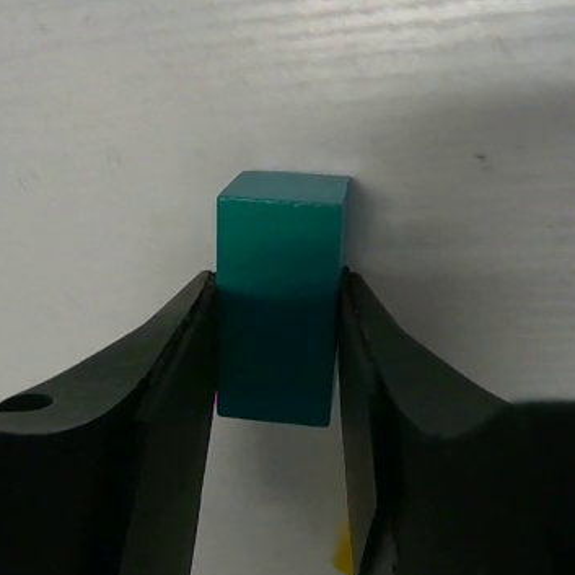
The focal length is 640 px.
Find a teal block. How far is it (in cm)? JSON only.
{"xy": [280, 220], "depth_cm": 12.7}
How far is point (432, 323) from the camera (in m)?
0.151
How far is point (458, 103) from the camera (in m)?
0.139
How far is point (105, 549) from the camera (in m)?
0.064
